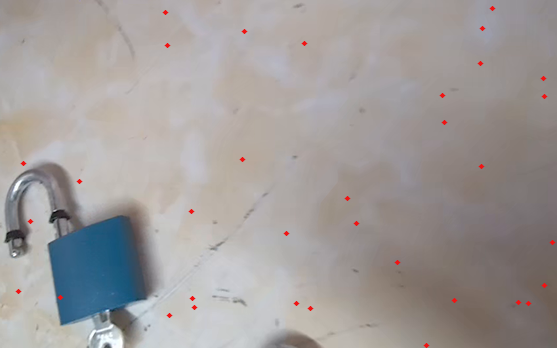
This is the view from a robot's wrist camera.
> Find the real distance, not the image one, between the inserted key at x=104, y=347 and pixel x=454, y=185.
6.6 in
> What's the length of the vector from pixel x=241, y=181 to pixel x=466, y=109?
3.8 in
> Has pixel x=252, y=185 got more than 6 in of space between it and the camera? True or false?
true
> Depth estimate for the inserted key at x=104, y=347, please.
7.7 in
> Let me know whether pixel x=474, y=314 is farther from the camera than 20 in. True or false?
false
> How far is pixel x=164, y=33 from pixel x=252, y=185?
3.6 in
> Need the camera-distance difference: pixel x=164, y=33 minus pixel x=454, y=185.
1.4 in
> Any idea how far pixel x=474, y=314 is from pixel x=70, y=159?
7.8 in
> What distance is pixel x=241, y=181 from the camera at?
8.2 in
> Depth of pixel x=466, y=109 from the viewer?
7.9 in
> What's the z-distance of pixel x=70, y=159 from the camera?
8.8 in
